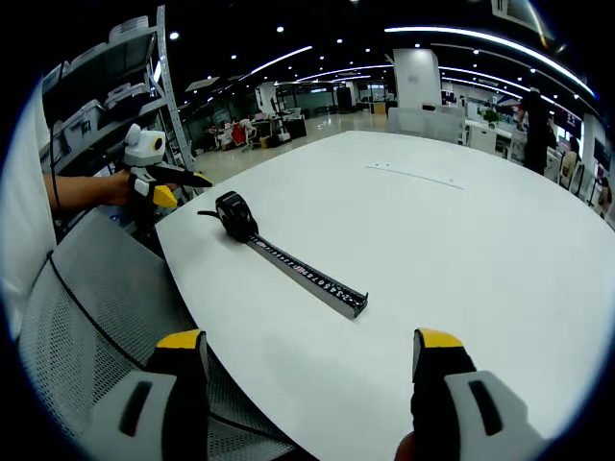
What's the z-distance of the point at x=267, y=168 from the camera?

28.2in.

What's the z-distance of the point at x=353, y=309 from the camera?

8.3in.

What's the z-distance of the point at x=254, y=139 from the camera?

183.2in.

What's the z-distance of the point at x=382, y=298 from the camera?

8.9in.

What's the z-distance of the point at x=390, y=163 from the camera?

22.6in.

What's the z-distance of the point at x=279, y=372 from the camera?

6.9in.

